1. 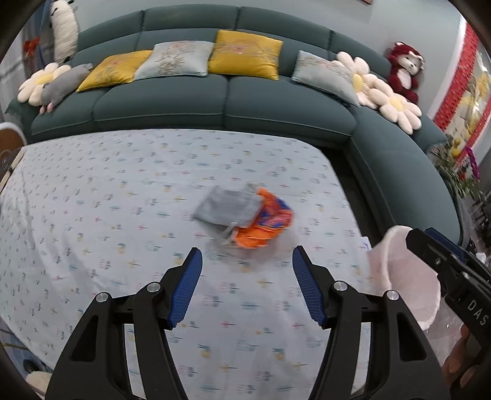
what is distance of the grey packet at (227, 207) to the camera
292 mm from the camera.
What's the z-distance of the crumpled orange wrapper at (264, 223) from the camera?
About 256 mm from the camera.
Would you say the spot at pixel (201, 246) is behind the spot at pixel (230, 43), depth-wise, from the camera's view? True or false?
False.
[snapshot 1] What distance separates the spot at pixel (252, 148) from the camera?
Estimated at 431 mm.
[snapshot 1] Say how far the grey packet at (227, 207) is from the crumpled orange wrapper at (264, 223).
It comes to 67 mm.
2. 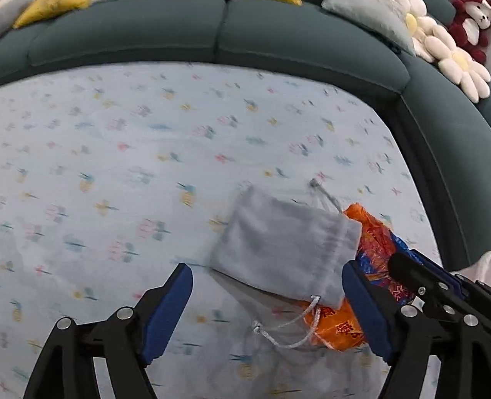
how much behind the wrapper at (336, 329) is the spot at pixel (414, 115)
It's 506 mm farther away.
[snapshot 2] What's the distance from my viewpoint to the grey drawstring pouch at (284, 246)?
Somewhere near 158 mm.
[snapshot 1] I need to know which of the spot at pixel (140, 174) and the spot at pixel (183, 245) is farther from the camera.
The spot at pixel (140, 174) is the more distant one.
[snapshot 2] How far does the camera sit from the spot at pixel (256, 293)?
The camera is 161 mm from the spot at pixel (256, 293).
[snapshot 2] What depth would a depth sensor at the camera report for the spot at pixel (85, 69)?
255 mm, roughly.
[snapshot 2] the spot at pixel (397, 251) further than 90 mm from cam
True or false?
True.
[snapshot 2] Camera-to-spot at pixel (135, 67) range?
The camera is 267 mm from the spot at pixel (135, 67).
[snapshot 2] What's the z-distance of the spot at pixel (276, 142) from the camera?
About 234 mm.
